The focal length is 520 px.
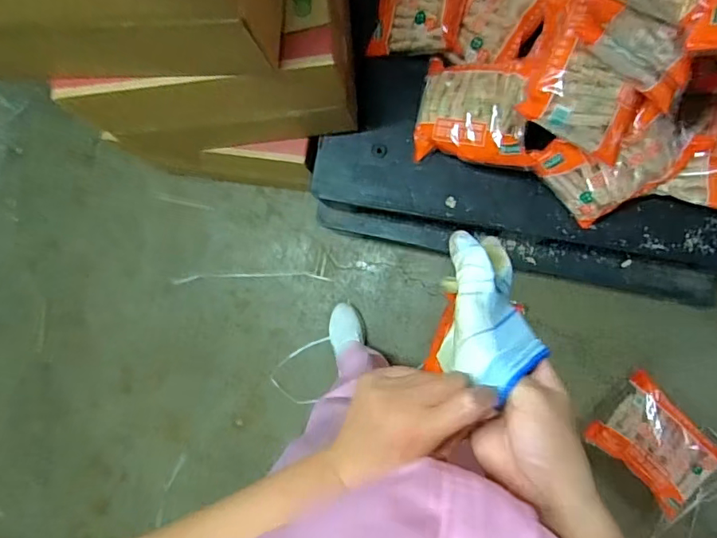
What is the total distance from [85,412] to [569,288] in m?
1.322

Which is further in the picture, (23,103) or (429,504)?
(23,103)

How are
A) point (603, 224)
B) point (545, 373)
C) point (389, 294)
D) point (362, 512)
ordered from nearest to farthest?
point (362, 512)
point (545, 373)
point (603, 224)
point (389, 294)

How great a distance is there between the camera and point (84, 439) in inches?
58.75

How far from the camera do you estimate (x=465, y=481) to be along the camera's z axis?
0.299 m

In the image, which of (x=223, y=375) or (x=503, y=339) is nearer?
(x=503, y=339)

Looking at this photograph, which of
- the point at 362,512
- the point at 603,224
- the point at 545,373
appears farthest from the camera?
the point at 603,224

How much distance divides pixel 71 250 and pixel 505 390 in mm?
1476

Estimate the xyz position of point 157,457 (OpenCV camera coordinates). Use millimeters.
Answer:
(-540, 512, 1495)

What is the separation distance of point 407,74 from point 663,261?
754 mm

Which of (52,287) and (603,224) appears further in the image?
(52,287)

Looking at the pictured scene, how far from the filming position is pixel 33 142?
1581 millimetres

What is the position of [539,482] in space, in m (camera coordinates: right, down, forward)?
(0.119, 0.139, 0.332)

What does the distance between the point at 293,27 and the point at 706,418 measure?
4.538 feet

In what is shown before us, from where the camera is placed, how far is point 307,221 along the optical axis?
58.03 inches

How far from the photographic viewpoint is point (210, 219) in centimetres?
148.7

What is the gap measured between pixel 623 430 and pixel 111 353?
1372 mm

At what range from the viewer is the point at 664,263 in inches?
46.62

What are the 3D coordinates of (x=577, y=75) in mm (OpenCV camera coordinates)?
(381, -336, 855)

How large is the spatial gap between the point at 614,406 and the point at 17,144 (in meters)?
1.822

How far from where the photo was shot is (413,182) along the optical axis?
114.1cm

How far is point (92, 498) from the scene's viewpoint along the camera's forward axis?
1508 millimetres

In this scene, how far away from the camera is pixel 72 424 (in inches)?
58.32
